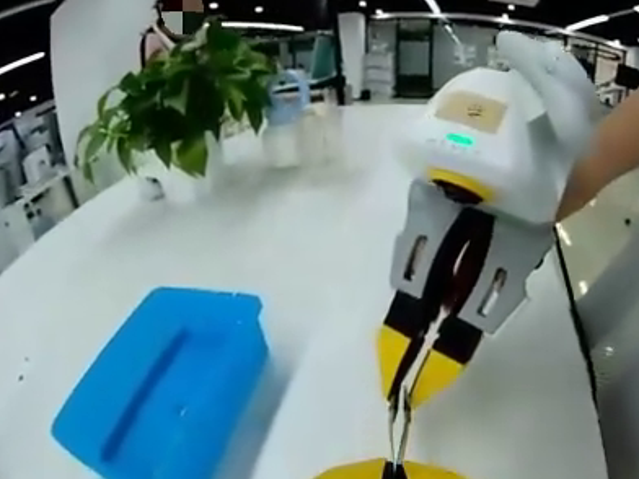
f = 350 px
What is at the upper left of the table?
It is a leafy green potted plant.
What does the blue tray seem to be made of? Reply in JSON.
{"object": "blue tray", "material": "plastic"}
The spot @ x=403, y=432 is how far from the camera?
0.181 m
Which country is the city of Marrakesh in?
Morocco
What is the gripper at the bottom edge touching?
Thin metal tweezer-like tips
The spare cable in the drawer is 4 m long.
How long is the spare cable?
The spare cable is 4 m long.
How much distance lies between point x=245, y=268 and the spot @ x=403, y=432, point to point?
0.271 m
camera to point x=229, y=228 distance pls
0.503 m
